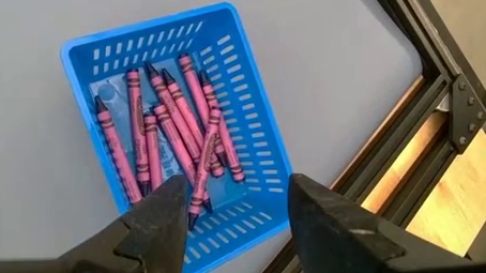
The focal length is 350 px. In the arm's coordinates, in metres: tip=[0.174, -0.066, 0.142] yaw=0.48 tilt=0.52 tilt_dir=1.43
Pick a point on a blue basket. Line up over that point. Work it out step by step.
Blue basket: pixel (243, 56)
Where the gripper would land: (156, 173)
Offset right in the image ≈ 0.051 m
Offset up in the image ≈ 0.078 m
Image right, in the arm's axes = (cos(yaw), sin(yaw)) = (cos(0.48), sin(0.48)) = (0.887, 0.462)
Image up, in the arm's axes = (-sin(yaw), cos(yaw)) = (-0.462, 0.887)
Move = offset right * image right + offset up * image up = 0.051 * (0.887, 0.462) + 0.078 * (-0.462, 0.887) = (0.009, 0.093) m
Goal = tip + move = (0.174, -0.066) + (0.009, 0.093) = (0.183, 0.027) m
Length of the move = sqrt(0.009^2 + 0.093^2) = 0.093 m
Lined up before moving (within 0.02 m)? 0.093 >= 0.02, so no
